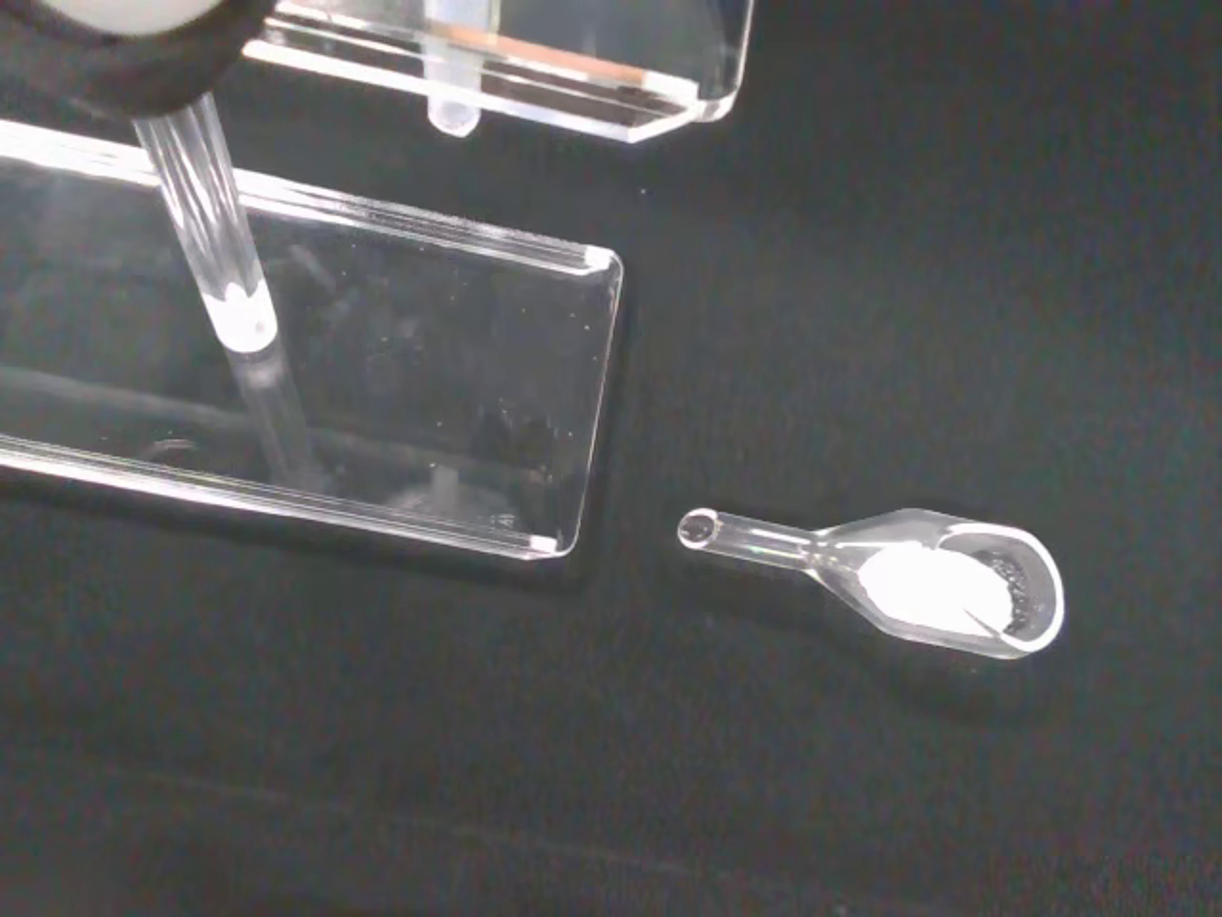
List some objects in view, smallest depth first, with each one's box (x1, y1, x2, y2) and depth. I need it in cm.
clear acrylic tray: [246, 0, 754, 141]; 15.3 cm
translucent plastic tube: [134, 94, 279, 353]; 24.4 cm
glass weighing funnel: [678, 508, 1064, 659]; 32.3 cm
clear acrylic tray: [0, 122, 622, 560]; 33.0 cm

